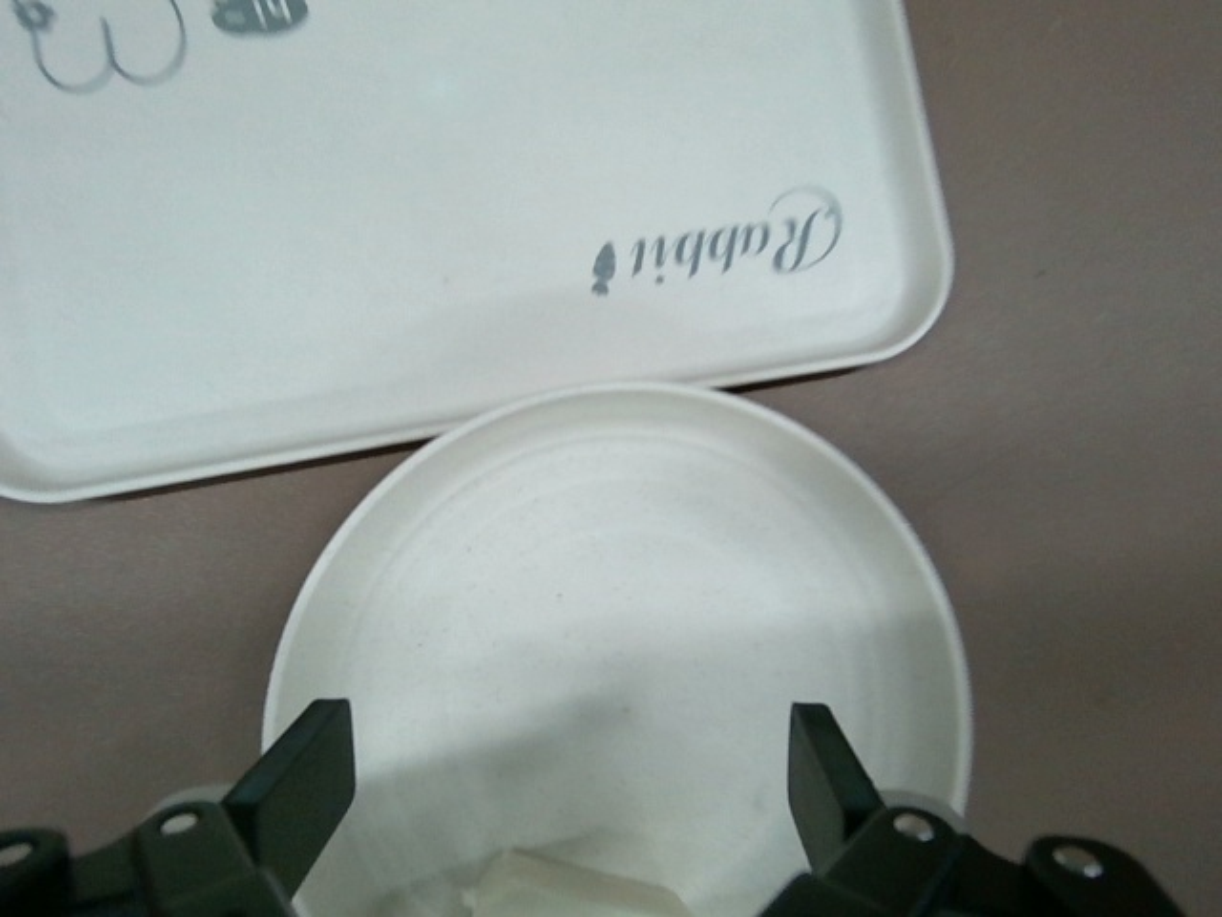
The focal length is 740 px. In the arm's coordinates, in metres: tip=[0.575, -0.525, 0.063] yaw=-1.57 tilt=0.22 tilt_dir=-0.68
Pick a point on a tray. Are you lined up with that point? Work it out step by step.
Tray: at (384, 249)
Spot straight below the gripper: (554, 685)
Gap right in the picture ≈ -0.052 m
Gap up in the picture ≈ 0.135 m
Picture right, in the arm's axes = (cos(yaw), sin(yaw)) = (cos(-1.57), sin(-1.57)) = (0.001, -1.000)
Picture up, in the arm's axes = (-sin(yaw), cos(yaw)) = (1.000, 0.001)
Move = gap right × picture right + gap up × picture up = -0.052 × (0.001, -1.000) + 0.135 × (1.000, 0.001) = (0.135, 0.052) m
Goal = tip + move = (0.575, -0.525) + (0.135, 0.052) = (0.710, -0.473) m
Length of the move = √(0.135² + 0.052²) = 0.145 m
Lined up (within 0.02 m)? 0.145 ≥ 0.02, so no
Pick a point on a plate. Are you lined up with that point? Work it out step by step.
Plate: at (631, 554)
Spot straight below the gripper: (554, 685)
Gap right in the picture ≈ 0.024 m
Gap up in the picture ≈ 0.040 m
Picture right, in the arm's axes = (cos(yaw), sin(yaw)) = (cos(-1.57), sin(-1.57)) = (0.001, -1.000)
Picture up, in the arm's axes = (-sin(yaw), cos(yaw)) = (1.000, 0.001)
Move = gap right × picture right + gap up × picture up = 0.024 × (0.001, -1.000) + 0.040 × (1.000, 0.001) = (0.040, -0.024) m
Goal = tip + move = (0.575, -0.525) + (0.040, -0.024) = (0.615, -0.549) m
Length of the move = √(0.040² + (-0.024)²) = 0.047 m
Lined up (within 0.02 m)? 0.047 ≥ 0.02, so no
